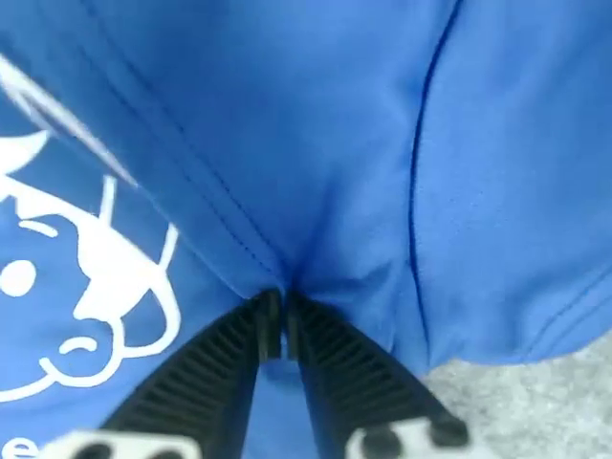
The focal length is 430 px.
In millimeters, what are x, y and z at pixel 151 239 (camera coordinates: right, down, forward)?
(-45, 3, 127)

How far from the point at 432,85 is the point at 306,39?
0.033 m

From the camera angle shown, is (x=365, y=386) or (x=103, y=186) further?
(x=103, y=186)

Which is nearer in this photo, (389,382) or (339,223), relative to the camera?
(389,382)

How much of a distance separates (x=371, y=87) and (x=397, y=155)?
19 millimetres

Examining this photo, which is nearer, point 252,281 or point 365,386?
point 365,386

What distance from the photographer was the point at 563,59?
0.347 ft

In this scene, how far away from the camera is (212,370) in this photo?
0.096 m

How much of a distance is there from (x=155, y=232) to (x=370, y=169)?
0.064m

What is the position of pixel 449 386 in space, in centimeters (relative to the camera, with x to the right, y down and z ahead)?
(5.1, 5.5, 15.2)

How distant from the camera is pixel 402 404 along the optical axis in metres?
0.086

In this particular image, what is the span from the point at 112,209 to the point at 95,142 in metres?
0.023

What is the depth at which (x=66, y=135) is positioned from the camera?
0.363ft

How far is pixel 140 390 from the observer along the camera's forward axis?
89 millimetres

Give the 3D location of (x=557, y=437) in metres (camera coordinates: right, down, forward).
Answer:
(0.093, 0.076, 0.158)

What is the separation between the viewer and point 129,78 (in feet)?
0.362

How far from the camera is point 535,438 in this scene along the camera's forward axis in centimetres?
15.8

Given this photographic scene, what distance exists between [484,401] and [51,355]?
0.145 m

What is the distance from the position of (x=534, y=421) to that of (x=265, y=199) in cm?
12.6

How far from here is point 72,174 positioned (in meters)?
0.120

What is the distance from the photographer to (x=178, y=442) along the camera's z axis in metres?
0.074
